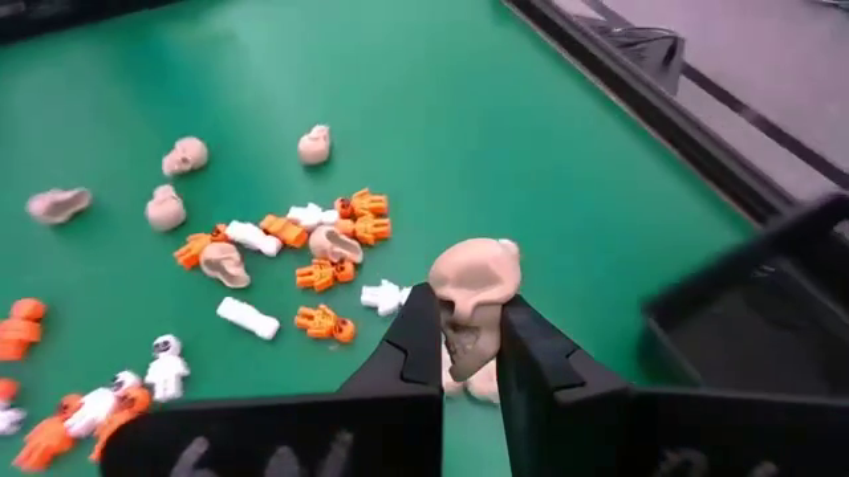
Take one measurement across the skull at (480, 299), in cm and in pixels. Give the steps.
Physical size ≈ 3.0 cm
Edges: (467, 240), (494, 356)
Size in the image = √((494 − 467)² + (356 − 240)²) = 119 px
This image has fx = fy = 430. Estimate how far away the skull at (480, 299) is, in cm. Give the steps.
Depth = focal length × physical size ÷ size in the image = 430 × 3.0 ÷ 119 = 10.8 cm
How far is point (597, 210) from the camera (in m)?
0.297
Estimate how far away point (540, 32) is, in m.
0.404
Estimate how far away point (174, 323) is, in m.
0.251
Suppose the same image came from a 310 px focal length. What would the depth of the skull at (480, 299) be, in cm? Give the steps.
Depth = focal length × physical size ÷ size in the image = 310 × 3.0 ÷ 119 = 7.8 cm
